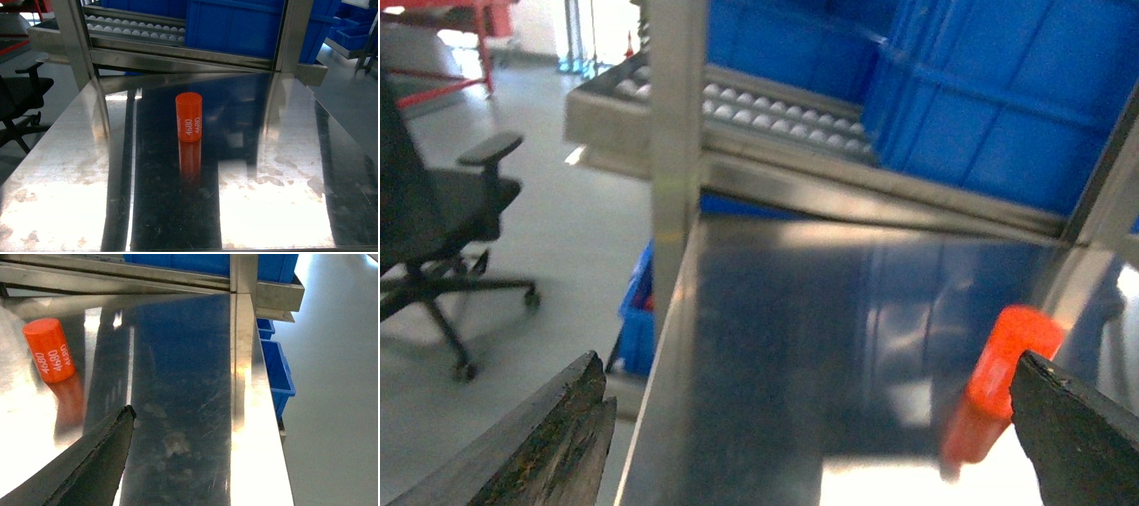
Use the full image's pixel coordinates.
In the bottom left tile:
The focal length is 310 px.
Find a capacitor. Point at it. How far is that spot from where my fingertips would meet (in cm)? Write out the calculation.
Where the fingertips would meet: at (255, 415), depth ~ 10.1 cm
Capacitor: at (48, 350), depth ~ 42.5 cm
Forward = object depth - fingertip depth = 42.5 - 10.1 = 32.4 cm
Right of the fingertips ~ -25.5 cm
Down from the fingertips ~ -1.6 cm
Straight-line distance = sqrt(forward**2 + right**2 + down**2) = sqrt(32.4**2 + (-25.5)**2 + (-1.6)**2) = 41.3 cm
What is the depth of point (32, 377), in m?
0.466
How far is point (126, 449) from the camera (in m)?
0.098
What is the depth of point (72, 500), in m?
0.072
